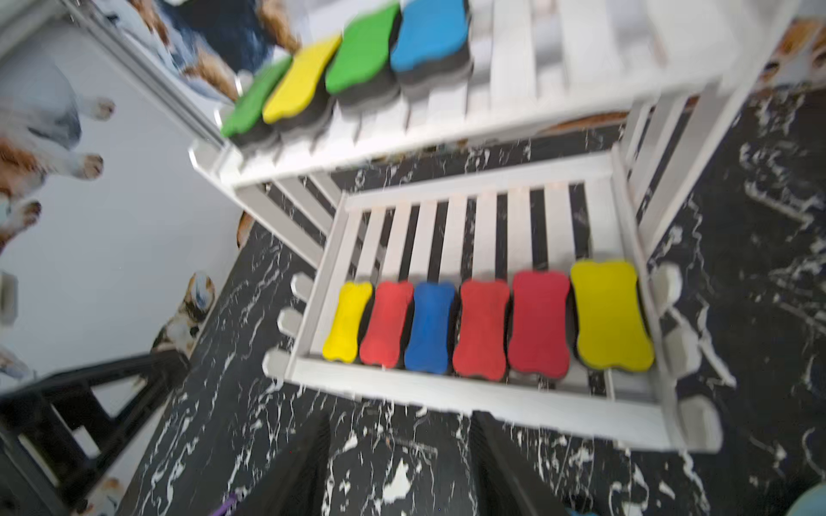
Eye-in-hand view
Prompt: Find: distance between gripper tips and the green eraser at [362, 56].
Response: Around 170 mm, I'd say.

Prompt: Would the yellow eraser at [357, 293] remain out ahead of the end effector after it moves 70 mm forward? Write 1 for yes and 0 for no.
Response: 1

Prompt: Is the pointing axis of your fingers within 50 mm of the blue eraser at [426, 355]? Write 1 for yes and 0 for no.
Response: 0

Prompt: How far do I shift left or right to line up with the top tier at [563, 63]?
Response: Probably 71 mm to the right.

